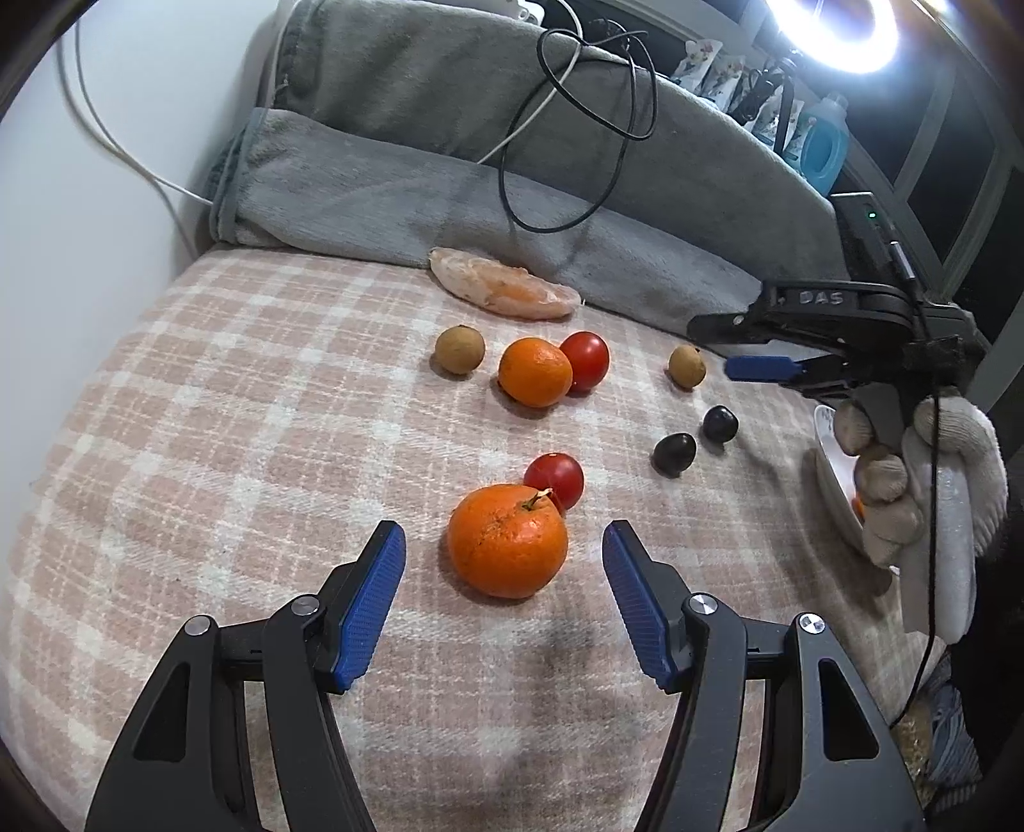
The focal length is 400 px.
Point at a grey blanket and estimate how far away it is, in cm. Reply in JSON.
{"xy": [396, 93], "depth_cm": 20.8}
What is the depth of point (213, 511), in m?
0.112
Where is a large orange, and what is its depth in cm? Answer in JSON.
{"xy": [506, 532], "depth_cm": 11.7}
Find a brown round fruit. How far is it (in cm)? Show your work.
Position in the image: (460, 347)
Edge pixels: (437, 340), (482, 359)
Apparent size = √((482 - 437)² + (359 - 340)²) = 49 px
True size ≈ 2.4 cm
Depth = focal length × true size / apparent size = 400 × 2.4 / 49 = 19.6 cm
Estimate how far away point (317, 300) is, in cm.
20.1
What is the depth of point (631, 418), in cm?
22.1
